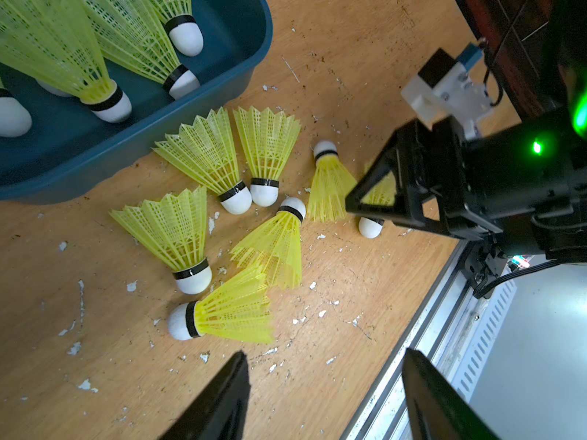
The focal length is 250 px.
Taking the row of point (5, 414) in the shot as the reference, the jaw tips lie above it.
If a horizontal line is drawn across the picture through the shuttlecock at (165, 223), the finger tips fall below it.
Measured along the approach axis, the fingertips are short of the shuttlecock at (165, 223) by 3.8 in.
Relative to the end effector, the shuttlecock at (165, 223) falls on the left.
